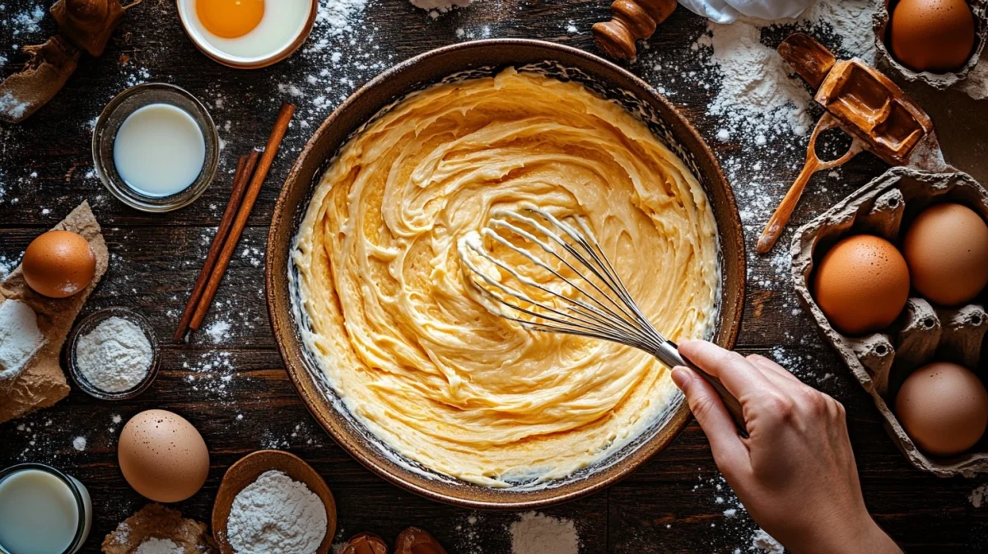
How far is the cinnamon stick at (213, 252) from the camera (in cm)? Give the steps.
Edge pixels: (253, 148), (175, 338)
Physical size ≈ 11.9 cm
Apparent size = √((253 - 175)² + (338 - 148)²) = 205 px
Focal length ≈ 1120 px
Distance from the camera = focal length · physical size / apparent size = 1120 · 11.9 / 205 = 65.0 cm
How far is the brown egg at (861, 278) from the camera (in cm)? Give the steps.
Edge pixels: (862, 234), (861, 334)
Physical size ≈ 5.3 cm
Apparent size = √((862 - 861)² + (334 - 234)²) = 100 px
Distance from the camera = focal length · physical size / apparent size = 1120 · 5.3 / 100 = 59.4 cm
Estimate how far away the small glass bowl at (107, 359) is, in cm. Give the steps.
Edge pixels: (66, 353), (160, 354)
Physical size ≈ 5.4 cm
Apparent size = √((160 - 66)² + (354 - 353)²) = 94 px
Distance from the camera = focal length · physical size / apparent size = 1120 · 5.4 / 94 = 64.3 cm
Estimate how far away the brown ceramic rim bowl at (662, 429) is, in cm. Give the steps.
Edge pixels: (265, 273), (747, 273)
Physical size ≈ 25.4 cm
Apparent size = 747 - 265 = 482 px
Distance from the camera = focal length · physical size / apparent size = 1120 · 25.4 / 482 = 59.0 cm
